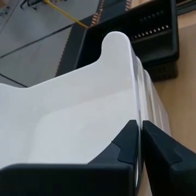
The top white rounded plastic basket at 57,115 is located 16.1 centimetres from the end effector's fingertips.
